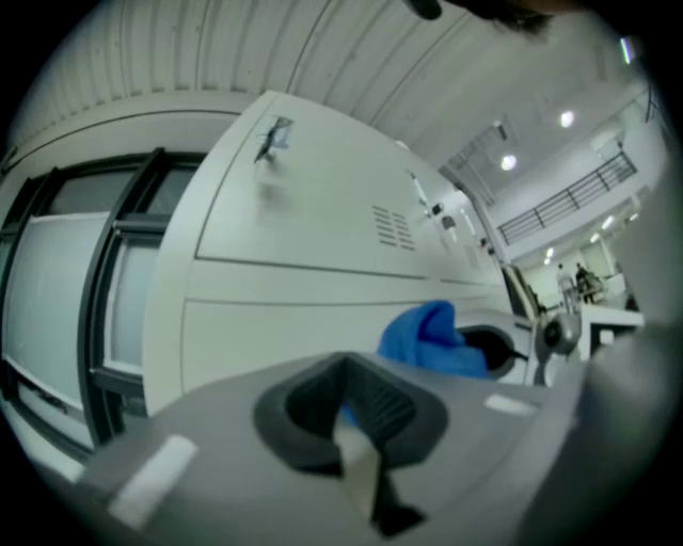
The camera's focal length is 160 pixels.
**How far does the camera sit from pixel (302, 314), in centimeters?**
Pixel (302, 314) is at a depth of 11.8 centimeters.

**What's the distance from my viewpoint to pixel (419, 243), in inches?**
From where the picture was taken, pixel (419, 243) is about 9.0 inches away.

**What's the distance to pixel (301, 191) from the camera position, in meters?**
Seen from the camera, pixel (301, 191) lies at a depth of 0.160 meters.

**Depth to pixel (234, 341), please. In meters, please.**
Pixel (234, 341) sits 0.090 meters from the camera.

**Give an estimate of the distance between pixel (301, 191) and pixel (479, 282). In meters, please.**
The distance of pixel (301, 191) from pixel (479, 282) is about 0.423 meters.

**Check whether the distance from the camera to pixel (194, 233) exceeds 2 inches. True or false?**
True.

